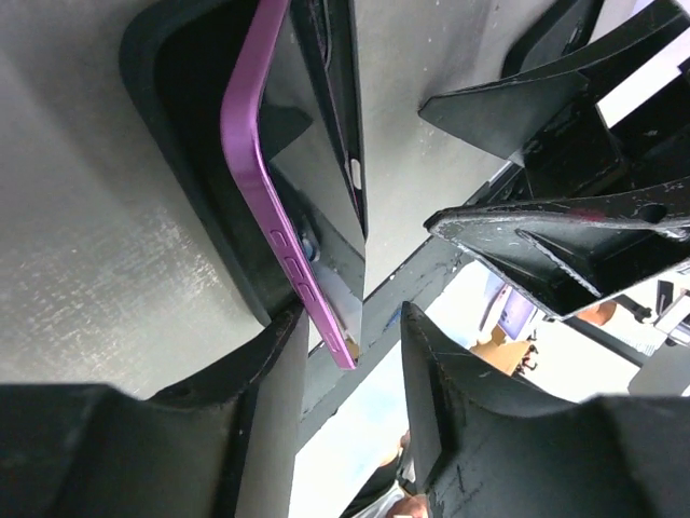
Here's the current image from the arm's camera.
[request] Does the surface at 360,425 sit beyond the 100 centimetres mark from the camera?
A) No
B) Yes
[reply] A
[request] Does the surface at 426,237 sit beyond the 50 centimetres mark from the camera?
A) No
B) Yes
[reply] A
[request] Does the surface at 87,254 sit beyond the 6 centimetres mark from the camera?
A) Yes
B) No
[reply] A
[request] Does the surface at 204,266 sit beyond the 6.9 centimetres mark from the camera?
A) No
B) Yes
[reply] B
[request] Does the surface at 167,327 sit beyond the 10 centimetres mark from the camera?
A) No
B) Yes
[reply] B
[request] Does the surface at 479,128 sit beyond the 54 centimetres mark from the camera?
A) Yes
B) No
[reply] B
